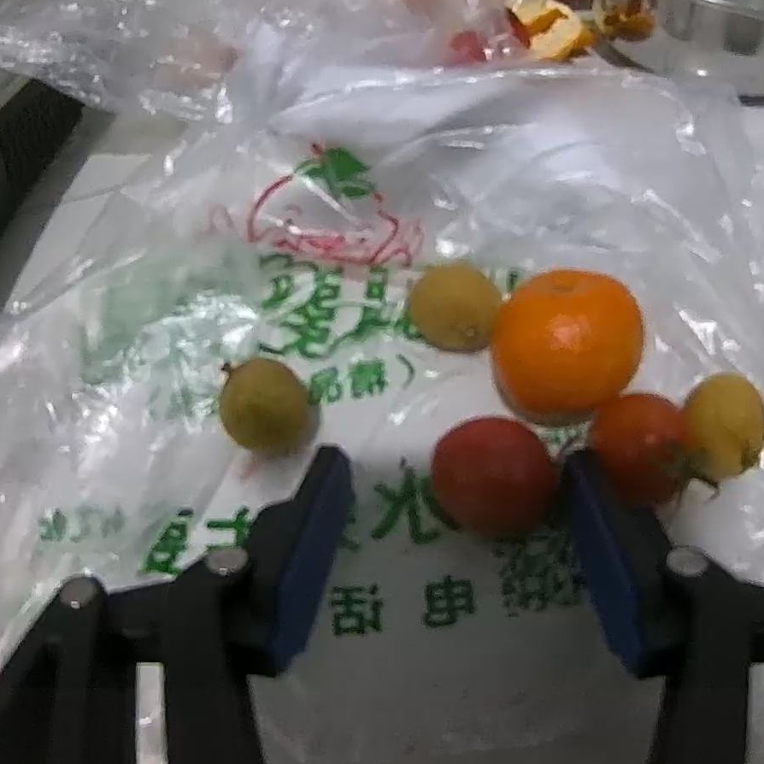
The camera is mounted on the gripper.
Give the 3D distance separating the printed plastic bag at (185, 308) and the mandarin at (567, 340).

12.4 cm

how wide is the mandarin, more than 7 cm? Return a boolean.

false

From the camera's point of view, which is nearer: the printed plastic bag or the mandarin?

the mandarin

